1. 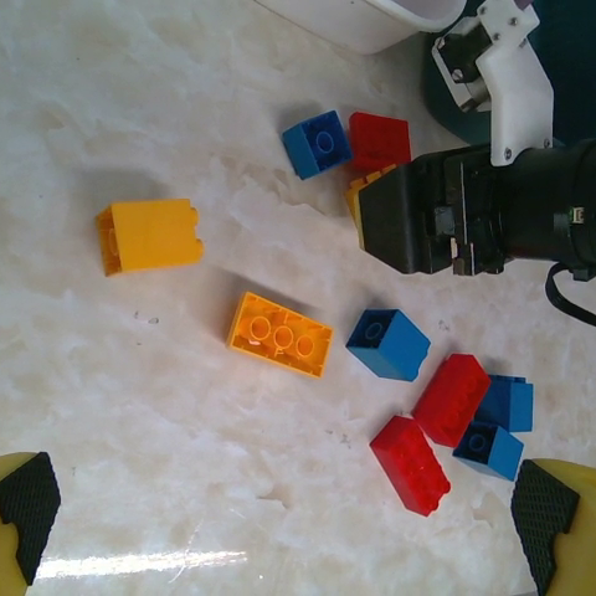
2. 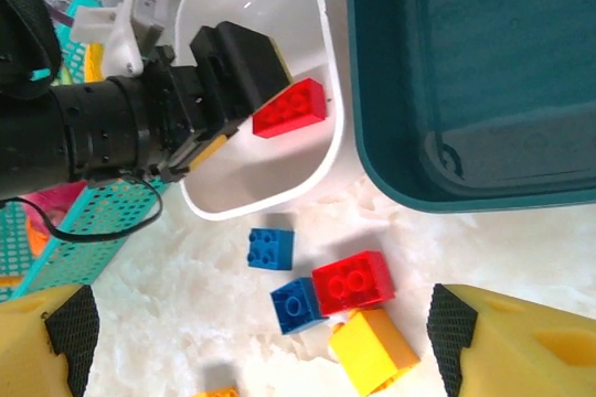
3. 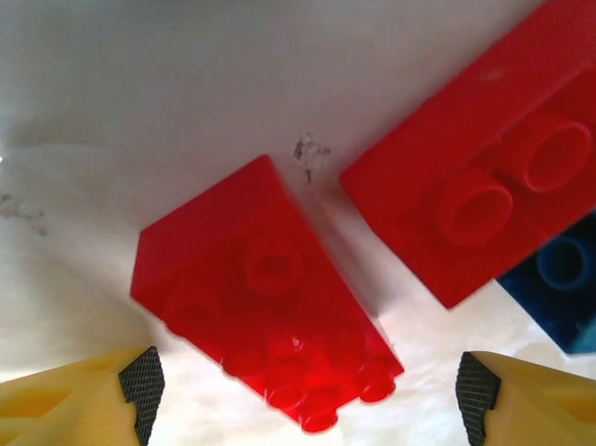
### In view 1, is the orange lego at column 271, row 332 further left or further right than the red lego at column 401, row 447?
left

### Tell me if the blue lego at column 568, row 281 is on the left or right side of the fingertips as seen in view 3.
right

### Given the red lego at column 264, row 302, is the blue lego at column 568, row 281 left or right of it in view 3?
right

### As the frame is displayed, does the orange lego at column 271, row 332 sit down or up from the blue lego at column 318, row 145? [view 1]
down

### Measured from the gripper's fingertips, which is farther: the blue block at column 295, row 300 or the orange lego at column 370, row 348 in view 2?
the blue block

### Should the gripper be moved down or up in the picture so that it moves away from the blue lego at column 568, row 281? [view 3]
down

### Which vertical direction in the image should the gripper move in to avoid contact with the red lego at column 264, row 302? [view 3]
down

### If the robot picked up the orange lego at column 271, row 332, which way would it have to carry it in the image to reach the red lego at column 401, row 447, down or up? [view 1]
down

